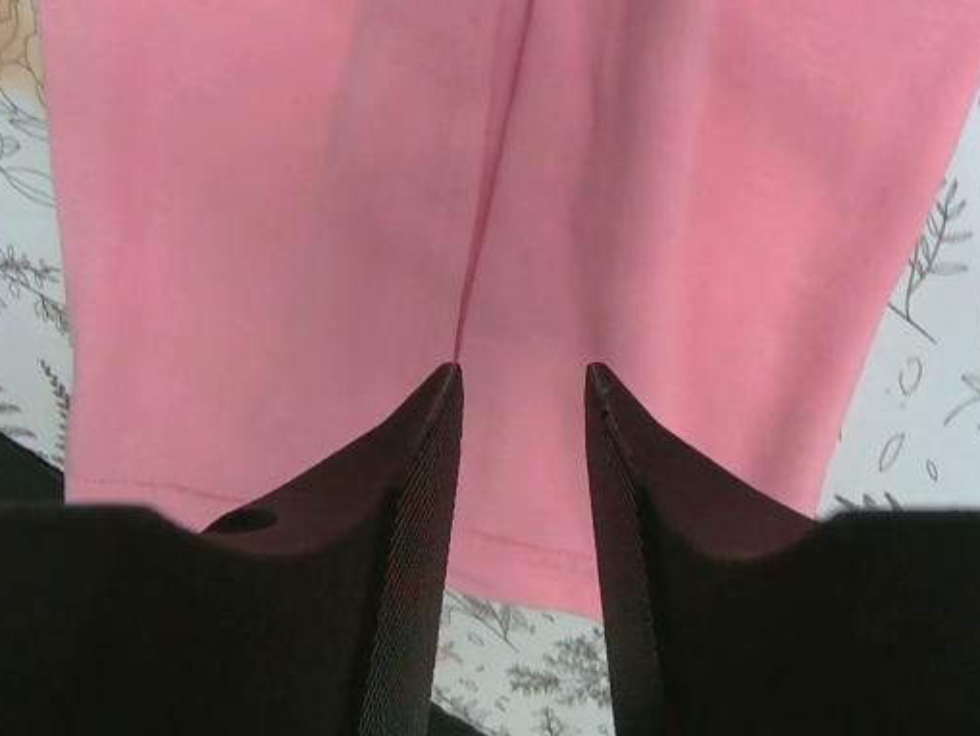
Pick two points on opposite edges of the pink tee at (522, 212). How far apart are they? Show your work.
True size ≈ 21.6 cm
Opposite edges: (60, 212), (925, 212)
Apparent size = 925 − 60 = 865 px
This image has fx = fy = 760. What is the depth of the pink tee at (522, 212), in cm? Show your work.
Distance from the camera = focal length × true size ÷ apparent size = 760 × 21.6 ÷ 865 = 19.0 cm
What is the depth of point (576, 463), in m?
0.218
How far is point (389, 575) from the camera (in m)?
0.072
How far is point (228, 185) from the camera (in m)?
0.190
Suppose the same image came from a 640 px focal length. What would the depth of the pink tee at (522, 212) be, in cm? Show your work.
Distance from the camera = focal length × true size ÷ apparent size = 640 × 21.6 ÷ 865 = 16.0 cm
